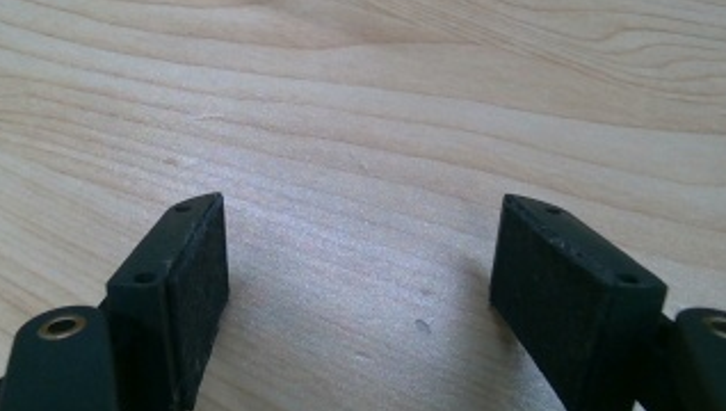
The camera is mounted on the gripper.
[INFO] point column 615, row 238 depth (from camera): 4.8 inches
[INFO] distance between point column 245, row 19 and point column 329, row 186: 2.6 inches
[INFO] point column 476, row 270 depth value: 4.5 inches
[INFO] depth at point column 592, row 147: 5.3 inches
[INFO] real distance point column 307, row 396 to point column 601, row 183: 3.5 inches
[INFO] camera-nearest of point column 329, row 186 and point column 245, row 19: point column 329, row 186
